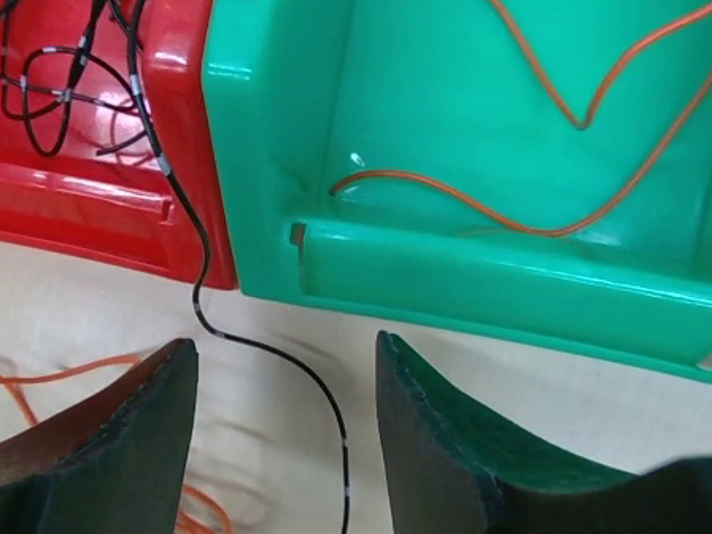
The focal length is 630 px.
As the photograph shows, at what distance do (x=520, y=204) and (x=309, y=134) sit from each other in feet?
0.204

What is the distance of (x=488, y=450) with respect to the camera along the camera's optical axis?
0.266 feet

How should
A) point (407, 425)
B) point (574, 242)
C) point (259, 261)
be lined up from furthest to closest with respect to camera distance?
1. point (574, 242)
2. point (259, 261)
3. point (407, 425)

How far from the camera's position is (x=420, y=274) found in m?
0.135

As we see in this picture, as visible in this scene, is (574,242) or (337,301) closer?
(337,301)

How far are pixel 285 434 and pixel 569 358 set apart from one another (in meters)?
0.083

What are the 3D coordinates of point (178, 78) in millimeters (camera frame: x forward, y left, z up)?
(100, 29, 31)

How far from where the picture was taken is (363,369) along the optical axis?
0.591 ft

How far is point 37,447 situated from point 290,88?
0.075m

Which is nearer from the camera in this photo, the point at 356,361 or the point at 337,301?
the point at 337,301

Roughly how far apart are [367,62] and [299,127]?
0.050 meters

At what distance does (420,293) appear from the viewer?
0.453 ft

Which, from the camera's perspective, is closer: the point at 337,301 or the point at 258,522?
the point at 337,301

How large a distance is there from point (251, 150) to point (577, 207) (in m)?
0.097

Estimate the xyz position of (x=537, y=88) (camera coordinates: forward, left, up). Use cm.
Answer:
(16.9, -4.8, 4.7)

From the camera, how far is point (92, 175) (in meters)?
0.143

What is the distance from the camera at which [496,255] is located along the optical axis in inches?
5.14

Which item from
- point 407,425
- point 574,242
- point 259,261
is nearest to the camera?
point 407,425

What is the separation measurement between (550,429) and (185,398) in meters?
0.104

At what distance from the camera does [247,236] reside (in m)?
0.127

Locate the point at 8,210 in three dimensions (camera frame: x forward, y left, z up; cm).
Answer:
(14.5, 8.4, 1.4)

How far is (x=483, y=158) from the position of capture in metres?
0.171

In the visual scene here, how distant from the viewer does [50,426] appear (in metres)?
0.088
